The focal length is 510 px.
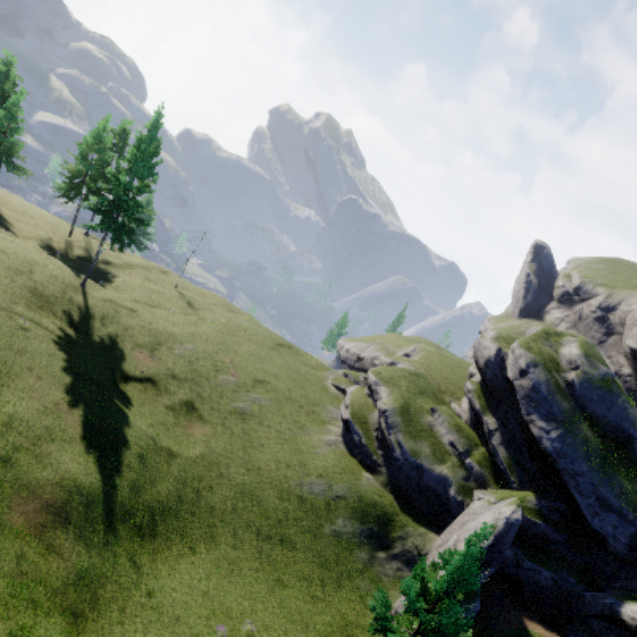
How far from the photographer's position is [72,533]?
2157 centimetres

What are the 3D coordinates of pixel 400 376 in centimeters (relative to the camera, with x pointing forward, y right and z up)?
(4292, 695, -511)

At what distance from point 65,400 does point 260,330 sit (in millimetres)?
30000

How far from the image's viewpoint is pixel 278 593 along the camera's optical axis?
2562 centimetres

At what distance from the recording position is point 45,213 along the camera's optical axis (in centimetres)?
6211

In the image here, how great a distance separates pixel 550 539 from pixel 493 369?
12.7m

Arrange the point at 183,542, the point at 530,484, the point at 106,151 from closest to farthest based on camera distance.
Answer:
1. the point at 183,542
2. the point at 530,484
3. the point at 106,151

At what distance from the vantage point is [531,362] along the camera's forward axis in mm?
34895

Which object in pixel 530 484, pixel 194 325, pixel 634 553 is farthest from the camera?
pixel 194 325

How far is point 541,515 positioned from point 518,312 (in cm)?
4375

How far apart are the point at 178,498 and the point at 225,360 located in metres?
17.5

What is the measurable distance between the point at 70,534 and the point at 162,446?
9.50 metres

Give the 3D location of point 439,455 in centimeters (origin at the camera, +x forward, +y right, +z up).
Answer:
(3590, 877, -1005)

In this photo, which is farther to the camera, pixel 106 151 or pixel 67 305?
pixel 106 151

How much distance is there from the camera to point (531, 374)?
34.1 meters

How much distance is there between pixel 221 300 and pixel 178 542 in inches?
1545

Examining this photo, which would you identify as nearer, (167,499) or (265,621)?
(265,621)

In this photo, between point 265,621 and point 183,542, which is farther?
point 183,542

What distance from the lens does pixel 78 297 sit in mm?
39631

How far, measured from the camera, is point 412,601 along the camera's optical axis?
44.9ft

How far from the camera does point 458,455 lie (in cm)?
3601

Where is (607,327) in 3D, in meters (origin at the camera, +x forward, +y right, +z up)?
(59.53, 33.97, -1.29)

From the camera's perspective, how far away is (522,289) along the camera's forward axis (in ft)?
235
